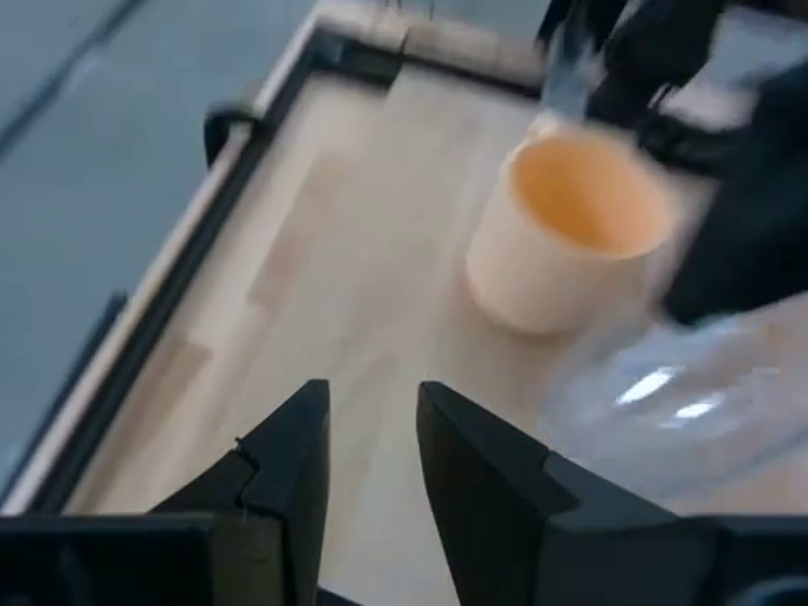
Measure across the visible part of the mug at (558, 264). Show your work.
True size ≈ 11.4 cm
Edge pixels: (529, 333), (612, 140)
Apparent size = √((612 - 529)² + (333 - 140)²) = 210 px
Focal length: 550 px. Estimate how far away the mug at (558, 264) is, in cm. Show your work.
Depth = focal length · true size / apparent size = 550 · 11.4 / 210 = 29.9 cm
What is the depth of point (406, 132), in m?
0.420
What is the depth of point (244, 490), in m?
0.063
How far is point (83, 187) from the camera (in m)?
1.631
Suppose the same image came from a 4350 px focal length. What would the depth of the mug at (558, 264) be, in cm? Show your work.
Depth = focal length · true size / apparent size = 4350 · 11.4 / 210 = 236.1 cm
